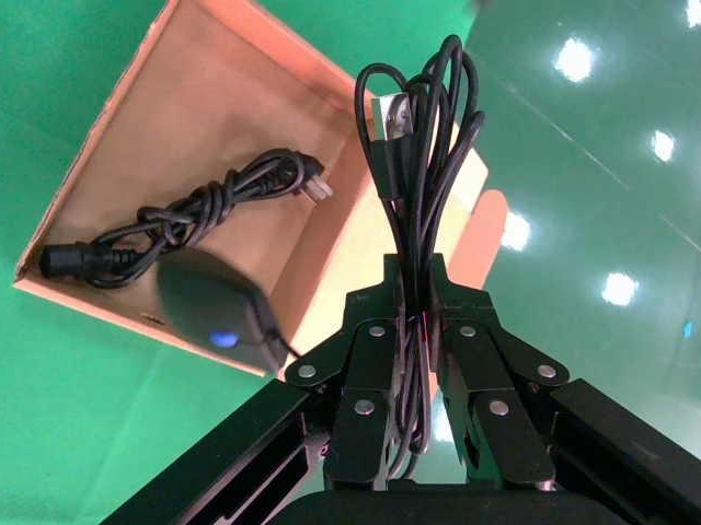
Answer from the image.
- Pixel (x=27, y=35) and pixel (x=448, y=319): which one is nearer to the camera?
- Pixel (x=448, y=319).
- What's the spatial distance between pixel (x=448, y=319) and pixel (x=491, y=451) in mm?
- 44 mm.
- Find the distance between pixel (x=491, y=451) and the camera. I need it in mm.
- 75 mm.
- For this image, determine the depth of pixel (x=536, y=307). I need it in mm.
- 628 mm.
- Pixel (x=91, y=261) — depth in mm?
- 343 mm.
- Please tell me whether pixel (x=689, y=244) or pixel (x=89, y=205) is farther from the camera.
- Pixel (x=689, y=244).
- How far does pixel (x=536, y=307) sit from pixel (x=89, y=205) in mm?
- 526 mm.
